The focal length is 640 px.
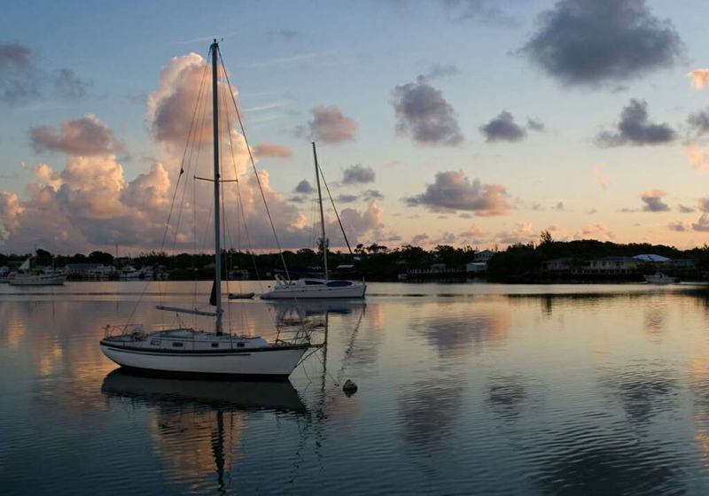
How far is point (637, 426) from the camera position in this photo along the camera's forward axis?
21516mm

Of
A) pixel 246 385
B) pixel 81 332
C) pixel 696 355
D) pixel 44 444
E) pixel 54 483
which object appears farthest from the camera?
pixel 81 332

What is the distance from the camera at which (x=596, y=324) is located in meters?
53.5

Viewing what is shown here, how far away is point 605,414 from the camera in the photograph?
22969 mm

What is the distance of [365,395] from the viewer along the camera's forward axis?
86.8 ft

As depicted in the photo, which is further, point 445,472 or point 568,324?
point 568,324

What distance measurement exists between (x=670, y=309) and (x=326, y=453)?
61.3m

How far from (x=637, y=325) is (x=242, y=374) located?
3731cm

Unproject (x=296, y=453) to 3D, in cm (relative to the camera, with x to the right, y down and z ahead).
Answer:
(-174, 616, 1927)

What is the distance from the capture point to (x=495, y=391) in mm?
27141

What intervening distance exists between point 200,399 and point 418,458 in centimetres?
1126

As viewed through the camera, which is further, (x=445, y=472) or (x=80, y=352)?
(x=80, y=352)

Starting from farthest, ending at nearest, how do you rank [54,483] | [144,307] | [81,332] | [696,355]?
[144,307] → [81,332] → [696,355] → [54,483]

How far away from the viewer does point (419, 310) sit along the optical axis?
71.2 m

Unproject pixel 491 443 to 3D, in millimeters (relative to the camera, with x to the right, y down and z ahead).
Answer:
(4206, 6002, 19719)

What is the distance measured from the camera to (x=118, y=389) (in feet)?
93.0

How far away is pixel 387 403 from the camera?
2488 centimetres

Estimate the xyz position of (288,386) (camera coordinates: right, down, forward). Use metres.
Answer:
(-2.92, 6.13, 28.36)

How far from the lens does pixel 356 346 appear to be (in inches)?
1625

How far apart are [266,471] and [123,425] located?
734 centimetres

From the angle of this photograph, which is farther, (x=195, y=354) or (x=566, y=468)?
(x=195, y=354)

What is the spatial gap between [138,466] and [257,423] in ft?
17.4

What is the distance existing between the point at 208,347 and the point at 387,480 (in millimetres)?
14540
